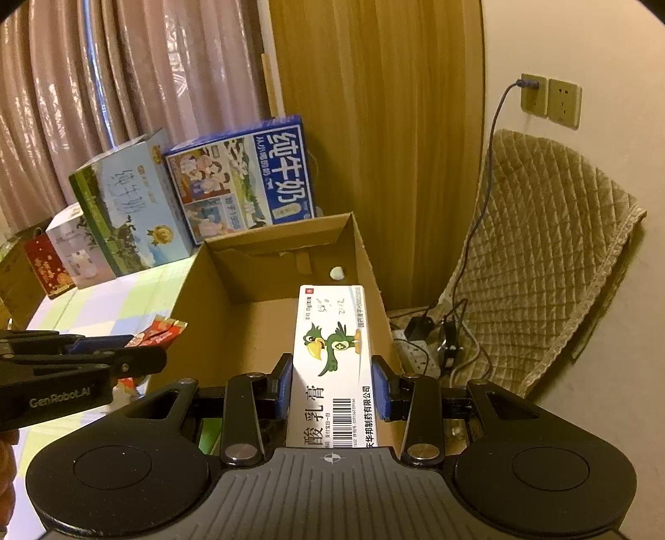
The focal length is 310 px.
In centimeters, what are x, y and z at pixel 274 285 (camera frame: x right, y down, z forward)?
(-8.7, -0.3, 47.1)

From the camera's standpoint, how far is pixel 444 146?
0.700 meters

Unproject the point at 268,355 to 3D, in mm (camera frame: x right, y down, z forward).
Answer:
(-85, 91, 409)

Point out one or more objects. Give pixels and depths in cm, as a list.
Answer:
- green bird (332,357): 13.8 cm
- quilted chair (540,258): 52.2 cm
- cardboard box (265,324): 45.4 cm

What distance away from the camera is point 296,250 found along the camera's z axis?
16.99 inches

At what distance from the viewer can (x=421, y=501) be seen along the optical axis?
4.4cm

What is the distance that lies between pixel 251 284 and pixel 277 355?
0.406ft

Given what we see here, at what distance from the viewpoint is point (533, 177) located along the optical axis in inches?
19.85

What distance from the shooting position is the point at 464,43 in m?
0.523

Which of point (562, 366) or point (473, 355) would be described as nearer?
point (562, 366)

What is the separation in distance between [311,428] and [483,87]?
84.5 centimetres

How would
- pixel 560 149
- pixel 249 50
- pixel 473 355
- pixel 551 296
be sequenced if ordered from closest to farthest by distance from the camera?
pixel 560 149 → pixel 551 296 → pixel 473 355 → pixel 249 50

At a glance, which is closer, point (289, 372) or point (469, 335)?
point (289, 372)

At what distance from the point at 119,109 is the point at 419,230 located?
142.5cm

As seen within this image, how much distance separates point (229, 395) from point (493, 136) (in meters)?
0.748

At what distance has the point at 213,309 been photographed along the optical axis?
0.413 meters

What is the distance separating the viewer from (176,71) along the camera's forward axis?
39.68 inches

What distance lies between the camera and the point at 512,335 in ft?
2.081
